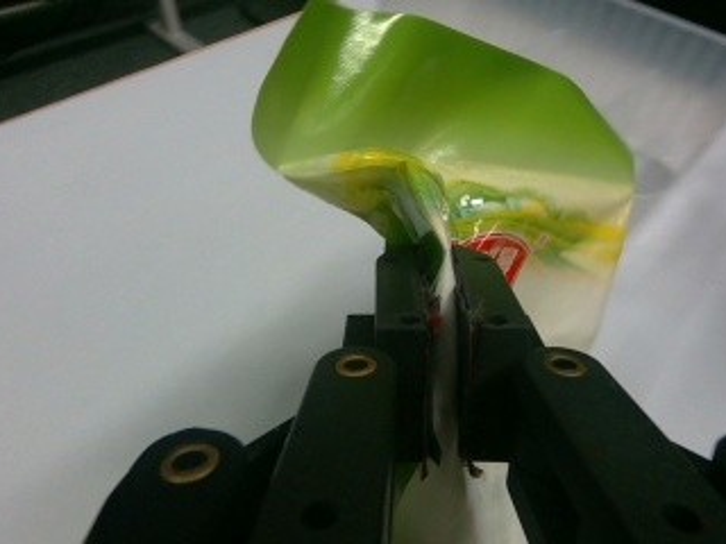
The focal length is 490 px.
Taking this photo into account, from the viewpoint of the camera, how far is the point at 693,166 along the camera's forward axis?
0.369 meters

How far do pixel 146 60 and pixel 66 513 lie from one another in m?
1.757

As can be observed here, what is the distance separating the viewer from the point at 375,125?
0.123 meters

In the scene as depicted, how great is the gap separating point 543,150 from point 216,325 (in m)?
0.192

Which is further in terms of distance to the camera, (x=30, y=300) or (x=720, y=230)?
(x=720, y=230)

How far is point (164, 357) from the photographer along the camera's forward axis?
25.4 cm

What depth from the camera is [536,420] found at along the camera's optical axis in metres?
0.066

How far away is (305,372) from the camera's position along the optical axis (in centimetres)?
25.1

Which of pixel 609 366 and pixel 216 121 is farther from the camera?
pixel 216 121

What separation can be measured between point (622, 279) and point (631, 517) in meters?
0.284

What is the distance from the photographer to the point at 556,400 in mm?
64

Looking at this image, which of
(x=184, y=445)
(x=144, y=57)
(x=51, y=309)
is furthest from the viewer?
(x=144, y=57)

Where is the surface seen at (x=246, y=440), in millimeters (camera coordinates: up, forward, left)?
(-78, 228, 53)

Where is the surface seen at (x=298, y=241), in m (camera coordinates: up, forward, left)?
(0.019, 0.307, 0.040)

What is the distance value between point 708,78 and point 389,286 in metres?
0.350

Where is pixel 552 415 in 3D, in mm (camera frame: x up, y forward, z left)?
(-18, 62, -24)

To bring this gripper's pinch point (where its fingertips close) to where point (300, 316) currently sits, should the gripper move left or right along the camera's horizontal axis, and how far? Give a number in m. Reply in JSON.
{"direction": "left", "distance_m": 0.049}

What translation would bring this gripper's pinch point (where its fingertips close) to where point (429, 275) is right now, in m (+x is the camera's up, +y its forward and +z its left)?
(0.007, -0.014, 0.001)

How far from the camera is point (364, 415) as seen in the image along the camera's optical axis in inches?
2.47

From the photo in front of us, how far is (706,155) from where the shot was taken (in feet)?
1.247

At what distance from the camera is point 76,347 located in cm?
25.5

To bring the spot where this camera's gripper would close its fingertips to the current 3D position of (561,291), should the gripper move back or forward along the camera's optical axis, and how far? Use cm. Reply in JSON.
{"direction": "forward", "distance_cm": 4.5}

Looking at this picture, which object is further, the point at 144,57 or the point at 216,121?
the point at 144,57

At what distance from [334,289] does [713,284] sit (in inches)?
9.29

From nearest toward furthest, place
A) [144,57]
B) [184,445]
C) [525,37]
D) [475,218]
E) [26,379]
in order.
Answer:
1. [184,445]
2. [475,218]
3. [26,379]
4. [525,37]
5. [144,57]

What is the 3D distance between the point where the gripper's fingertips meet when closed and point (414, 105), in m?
0.052

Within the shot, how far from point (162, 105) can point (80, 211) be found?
0.399 feet
